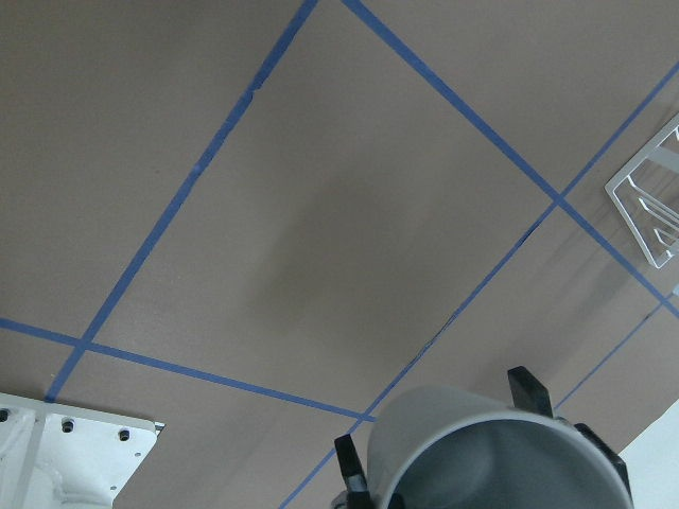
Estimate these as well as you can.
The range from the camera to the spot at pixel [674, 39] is 54 cm.
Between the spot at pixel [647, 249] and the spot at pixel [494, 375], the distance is 30 cm.
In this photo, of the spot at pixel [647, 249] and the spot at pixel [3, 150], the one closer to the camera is the spot at pixel [3, 150].
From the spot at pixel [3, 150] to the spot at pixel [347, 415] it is 51 cm.
